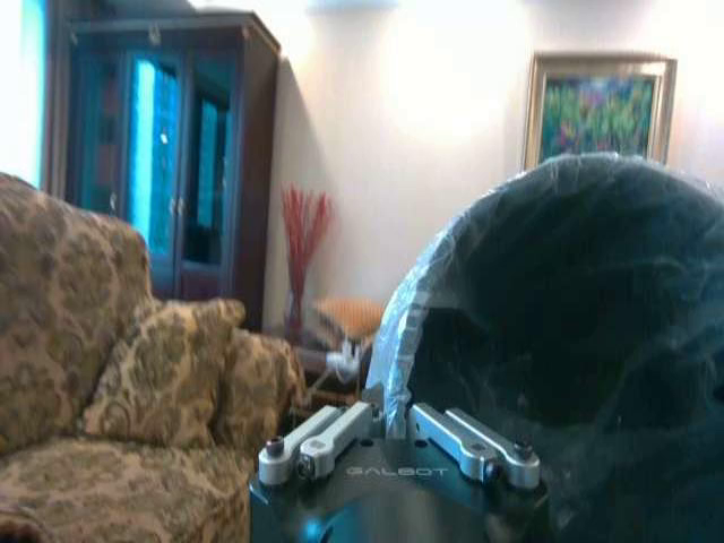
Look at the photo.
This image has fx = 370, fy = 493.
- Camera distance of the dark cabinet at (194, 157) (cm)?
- Depth: 254.7cm.
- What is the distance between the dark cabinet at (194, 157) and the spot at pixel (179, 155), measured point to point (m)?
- Looks like 0.092m.
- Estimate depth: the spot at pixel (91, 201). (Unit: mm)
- Roughly 2804mm from the viewpoint.
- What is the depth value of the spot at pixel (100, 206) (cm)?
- Close to 276.0cm.
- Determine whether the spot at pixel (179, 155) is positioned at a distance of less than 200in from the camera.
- Yes
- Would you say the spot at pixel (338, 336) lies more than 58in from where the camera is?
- Yes
